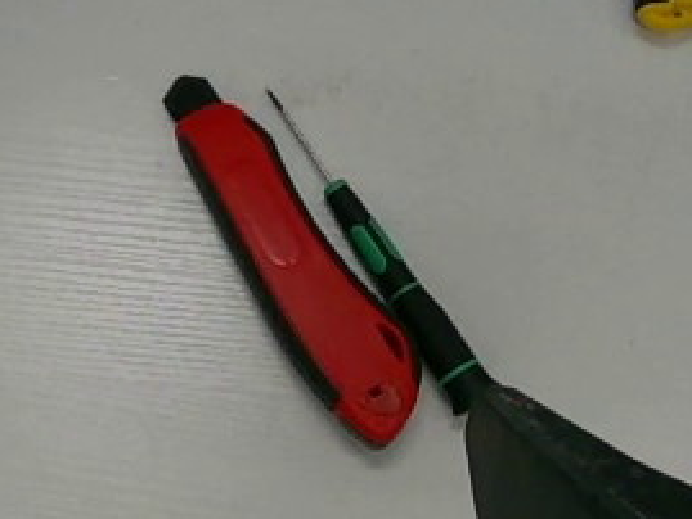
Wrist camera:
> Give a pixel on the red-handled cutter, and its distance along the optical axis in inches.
(294, 263), 13.7 inches
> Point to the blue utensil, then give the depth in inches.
There isn't a blue utensil in this view.
